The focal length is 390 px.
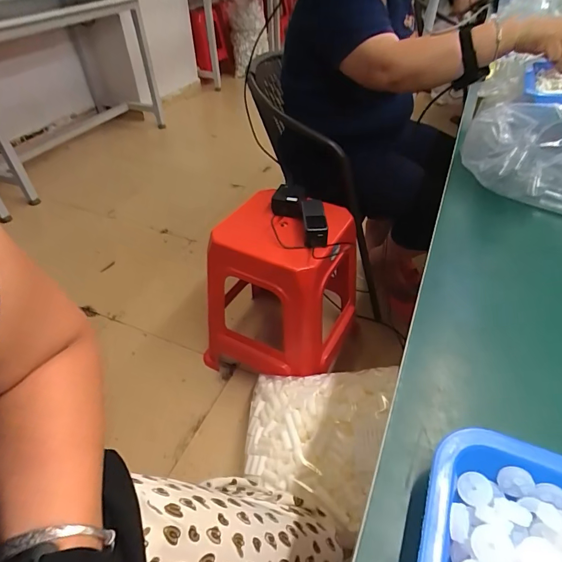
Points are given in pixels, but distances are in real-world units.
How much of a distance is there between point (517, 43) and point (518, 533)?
0.824m

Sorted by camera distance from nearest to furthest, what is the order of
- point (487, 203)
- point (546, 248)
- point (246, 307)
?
point (546, 248) < point (487, 203) < point (246, 307)

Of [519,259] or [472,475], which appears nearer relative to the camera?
[472,475]

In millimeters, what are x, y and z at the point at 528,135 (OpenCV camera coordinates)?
(332, -195, 522)

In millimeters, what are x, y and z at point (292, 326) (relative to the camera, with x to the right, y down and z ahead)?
(31, 120, 1017)

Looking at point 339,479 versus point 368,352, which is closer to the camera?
point 339,479

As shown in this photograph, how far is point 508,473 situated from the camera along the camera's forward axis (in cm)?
26.0

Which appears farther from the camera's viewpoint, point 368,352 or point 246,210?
point 368,352

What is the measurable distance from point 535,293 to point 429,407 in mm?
257

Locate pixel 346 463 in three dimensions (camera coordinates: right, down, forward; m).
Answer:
(0.134, 0.371, 0.793)

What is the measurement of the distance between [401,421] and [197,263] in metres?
1.488

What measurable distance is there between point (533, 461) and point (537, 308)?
26.6 cm

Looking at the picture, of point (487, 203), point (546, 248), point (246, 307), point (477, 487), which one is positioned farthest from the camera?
point (246, 307)

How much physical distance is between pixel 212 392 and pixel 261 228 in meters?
0.543

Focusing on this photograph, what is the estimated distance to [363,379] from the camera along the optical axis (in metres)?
0.909

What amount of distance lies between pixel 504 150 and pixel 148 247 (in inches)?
65.47

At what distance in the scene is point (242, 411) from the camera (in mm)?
1122

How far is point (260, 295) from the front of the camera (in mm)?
1490

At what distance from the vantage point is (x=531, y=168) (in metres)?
0.550

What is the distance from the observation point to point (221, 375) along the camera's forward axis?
47.72 inches

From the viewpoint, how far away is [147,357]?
130.2cm

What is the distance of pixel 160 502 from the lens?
1.386 ft

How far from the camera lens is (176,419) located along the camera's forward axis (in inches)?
44.70
